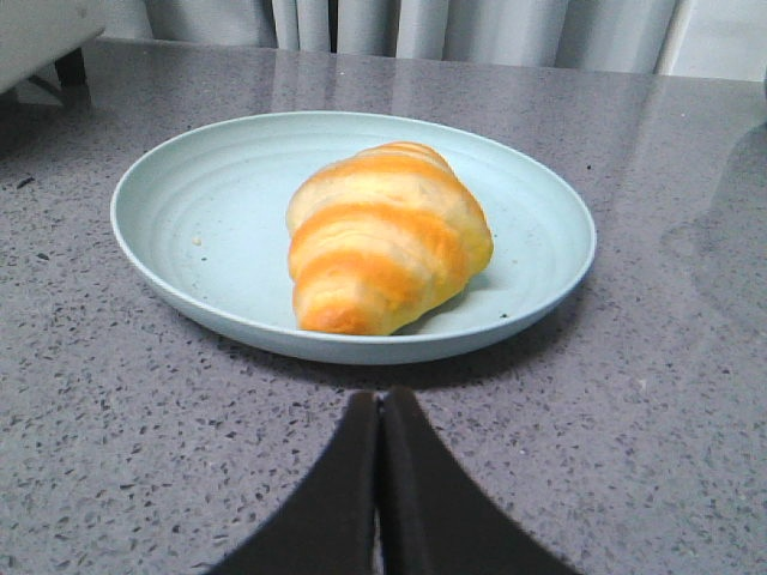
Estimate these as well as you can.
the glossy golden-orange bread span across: 3 inches.
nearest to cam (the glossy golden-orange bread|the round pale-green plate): The glossy golden-orange bread.
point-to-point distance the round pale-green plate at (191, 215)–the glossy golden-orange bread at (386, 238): 4 inches.
